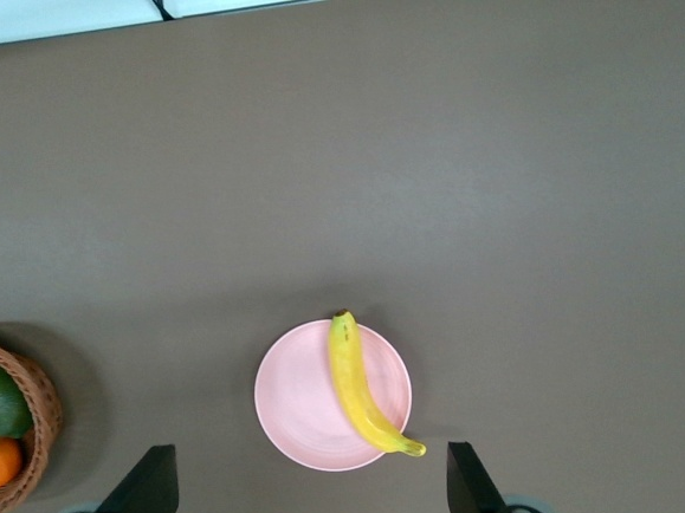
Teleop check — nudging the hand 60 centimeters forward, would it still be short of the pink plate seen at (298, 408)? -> no
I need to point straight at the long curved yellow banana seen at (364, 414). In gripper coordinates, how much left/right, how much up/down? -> The gripper should go 4.1 centimeters right and 13.9 centimeters down.
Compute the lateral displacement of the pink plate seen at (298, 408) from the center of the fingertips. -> That's 4.2 centimeters left.
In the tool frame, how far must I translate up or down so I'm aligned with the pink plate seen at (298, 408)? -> The gripper's vertical error to the pink plate seen at (298, 408), expressed in its own frame, is 14.7 centimeters down.
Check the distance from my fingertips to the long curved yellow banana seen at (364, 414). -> That's about 39.8 centimeters.
